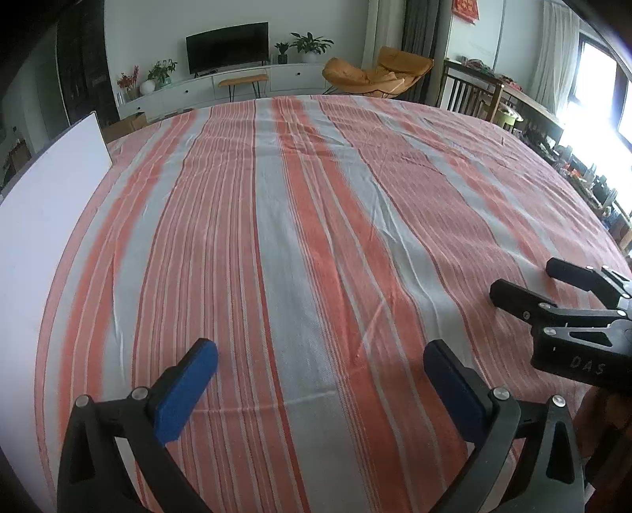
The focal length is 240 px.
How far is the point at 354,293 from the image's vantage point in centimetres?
13.1

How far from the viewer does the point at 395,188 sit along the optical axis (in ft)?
0.60

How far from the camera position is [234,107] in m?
0.33

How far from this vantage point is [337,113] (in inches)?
11.46

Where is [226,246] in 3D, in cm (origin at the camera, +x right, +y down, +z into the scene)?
(-6.0, -1.4, 14.9)

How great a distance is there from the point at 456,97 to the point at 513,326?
7.633 ft

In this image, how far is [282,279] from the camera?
0.442ft

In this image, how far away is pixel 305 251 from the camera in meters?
0.15

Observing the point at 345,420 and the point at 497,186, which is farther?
the point at 497,186

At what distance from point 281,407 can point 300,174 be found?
0.590 ft

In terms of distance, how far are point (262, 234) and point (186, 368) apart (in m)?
0.10

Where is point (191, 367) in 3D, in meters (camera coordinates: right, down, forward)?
(-0.050, 0.039, 0.079)

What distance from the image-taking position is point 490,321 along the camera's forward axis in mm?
112

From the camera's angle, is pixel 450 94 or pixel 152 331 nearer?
pixel 152 331

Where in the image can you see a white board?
[47,197]

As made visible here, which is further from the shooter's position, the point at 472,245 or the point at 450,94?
the point at 450,94

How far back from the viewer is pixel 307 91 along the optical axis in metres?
1.92

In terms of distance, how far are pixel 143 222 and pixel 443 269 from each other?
231mm
